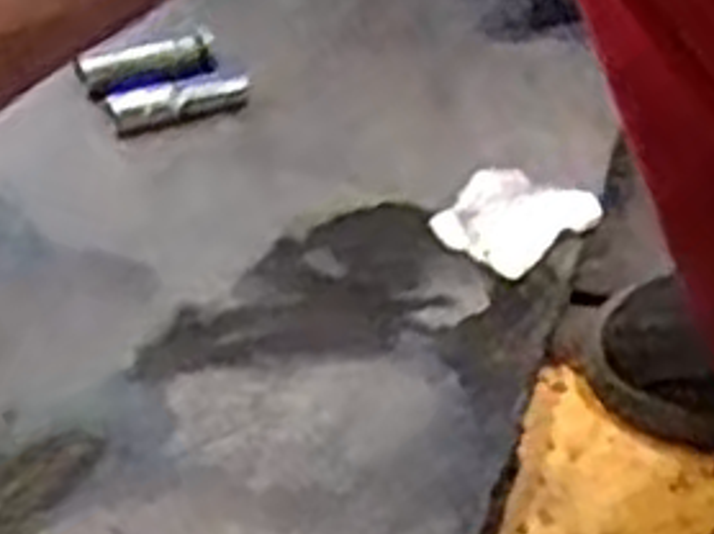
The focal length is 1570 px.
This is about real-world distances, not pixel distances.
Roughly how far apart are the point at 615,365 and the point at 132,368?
0.218 m

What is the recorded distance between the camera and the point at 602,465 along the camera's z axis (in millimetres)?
700

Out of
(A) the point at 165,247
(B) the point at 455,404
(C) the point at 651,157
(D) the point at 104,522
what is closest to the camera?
(C) the point at 651,157

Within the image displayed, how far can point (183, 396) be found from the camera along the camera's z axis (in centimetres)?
70.4

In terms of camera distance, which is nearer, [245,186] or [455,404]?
[455,404]

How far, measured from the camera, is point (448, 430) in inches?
27.26

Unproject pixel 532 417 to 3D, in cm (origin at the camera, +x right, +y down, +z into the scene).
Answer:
(8.1, 6.9, 71.9)

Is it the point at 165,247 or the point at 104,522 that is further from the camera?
the point at 165,247

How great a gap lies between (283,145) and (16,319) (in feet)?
0.625

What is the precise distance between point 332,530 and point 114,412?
0.119 m

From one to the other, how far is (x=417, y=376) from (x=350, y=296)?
6.5 cm

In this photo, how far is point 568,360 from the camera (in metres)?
0.745

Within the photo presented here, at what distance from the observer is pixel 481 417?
0.702 meters

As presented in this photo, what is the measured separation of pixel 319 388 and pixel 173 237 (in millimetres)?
149

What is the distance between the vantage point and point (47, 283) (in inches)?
29.87

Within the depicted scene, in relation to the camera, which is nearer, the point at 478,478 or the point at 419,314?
the point at 478,478

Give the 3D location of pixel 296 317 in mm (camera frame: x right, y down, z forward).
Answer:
(-28, 24, 753)

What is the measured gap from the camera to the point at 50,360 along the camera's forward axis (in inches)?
28.30

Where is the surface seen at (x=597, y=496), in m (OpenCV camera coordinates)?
(0.105, 0.101, 0.683)

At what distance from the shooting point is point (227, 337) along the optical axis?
74.0 cm

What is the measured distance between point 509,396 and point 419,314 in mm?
66

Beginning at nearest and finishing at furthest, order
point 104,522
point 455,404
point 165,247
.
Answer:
point 104,522 < point 455,404 < point 165,247

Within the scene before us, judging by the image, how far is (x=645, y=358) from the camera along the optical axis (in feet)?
2.329
